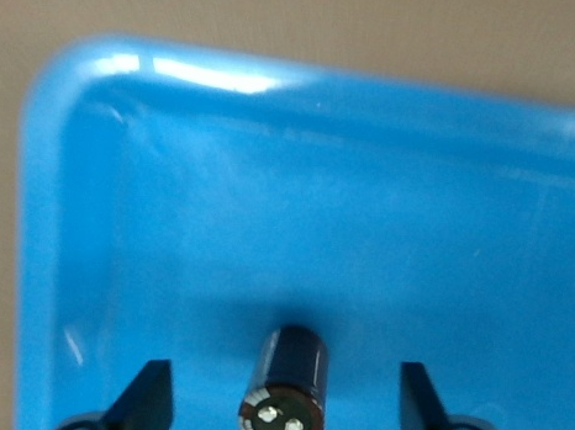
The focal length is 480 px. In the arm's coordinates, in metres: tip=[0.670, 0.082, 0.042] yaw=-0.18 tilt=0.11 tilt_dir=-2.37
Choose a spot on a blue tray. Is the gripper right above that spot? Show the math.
Blue tray: at (216, 198)
Where the gripper would land: (284, 396)
Offset right in the image ≈ -0.031 m
Offset up in the image ≈ 0.063 m
Image right, in the arm's axes = (cos(yaw), sin(yaw)) = (cos(-0.18), sin(-0.18)) = (0.984, -0.179)
Image up, in the arm's axes = (-sin(yaw), cos(yaw)) = (0.179, 0.984)
Move = offset right · image right + offset up · image up = -0.031 · (0.984, -0.179) + 0.063 · (0.179, 0.984) = (-0.019, 0.068) m
New position = tip + move = (0.670, 0.082) + (-0.019, 0.068) = (0.651, 0.150) m
Length of the move = √((-0.019)² + 0.068²) = 0.071 m
Lined up (within 0.02 m)? 0.071 ≥ 0.02, so no
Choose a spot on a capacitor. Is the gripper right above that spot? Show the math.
Capacitor: at (281, 408)
Where the gripper would land: (284, 396)
Offset right in the image ≈ -0.001 m
Offset up in the image ≈ -0.002 m
Image right, in the arm's axes = (cos(yaw), sin(yaw)) = (cos(-0.18), sin(-0.18)) = (0.984, -0.179)
Image up, in the arm's axes = (-sin(yaw), cos(yaw)) = (0.179, 0.984)
Move = offset right · image right + offset up · image up = -0.001 · (0.984, -0.179) + (-0.002) · (0.179, 0.984) = (-0.001, -0.002) m
New position = tip + move = (0.670, 0.082) + (-0.001, -0.002) = (0.669, 0.080) m
Length of the move = √((-0.001)² + (-0.002)²) = 0.002 m
Lined up (within 0.02 m)? 0.002 < 0.02, so yes
